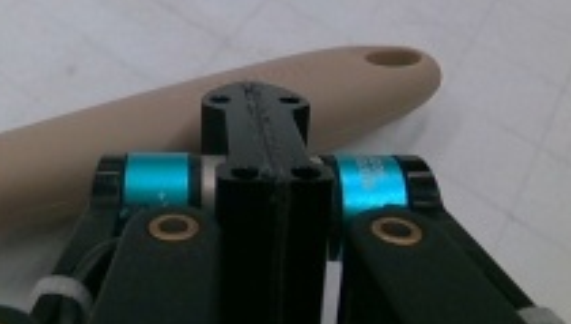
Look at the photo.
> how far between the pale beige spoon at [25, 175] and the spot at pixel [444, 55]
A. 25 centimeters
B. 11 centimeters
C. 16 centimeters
B
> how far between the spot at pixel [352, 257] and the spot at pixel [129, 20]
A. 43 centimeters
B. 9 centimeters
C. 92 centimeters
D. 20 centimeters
B
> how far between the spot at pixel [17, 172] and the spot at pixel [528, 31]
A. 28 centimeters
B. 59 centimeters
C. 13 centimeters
C
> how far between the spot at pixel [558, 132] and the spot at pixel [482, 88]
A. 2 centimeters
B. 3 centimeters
A
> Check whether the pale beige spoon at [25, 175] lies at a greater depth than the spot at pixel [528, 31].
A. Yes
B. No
B
